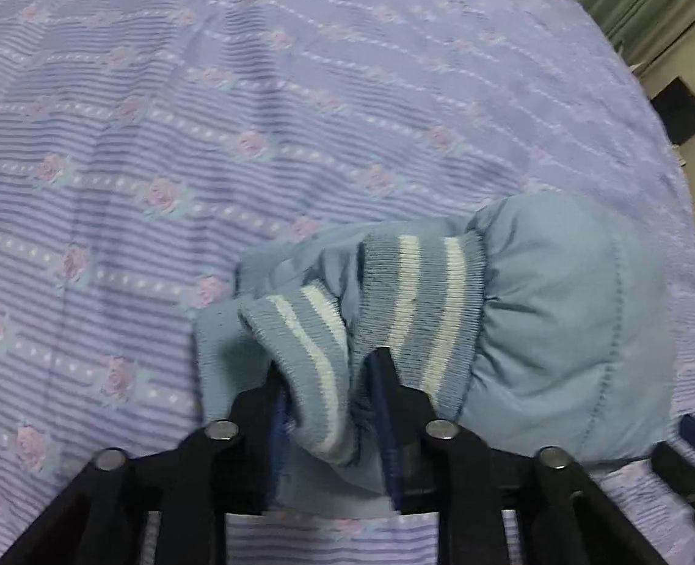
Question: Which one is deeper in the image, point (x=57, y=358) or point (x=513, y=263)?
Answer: point (x=57, y=358)

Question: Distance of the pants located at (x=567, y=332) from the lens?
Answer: 118 mm

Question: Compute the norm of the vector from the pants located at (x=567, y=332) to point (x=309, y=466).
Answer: 123 mm

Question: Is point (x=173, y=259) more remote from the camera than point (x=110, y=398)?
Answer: yep

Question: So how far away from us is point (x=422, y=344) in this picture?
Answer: 118 mm

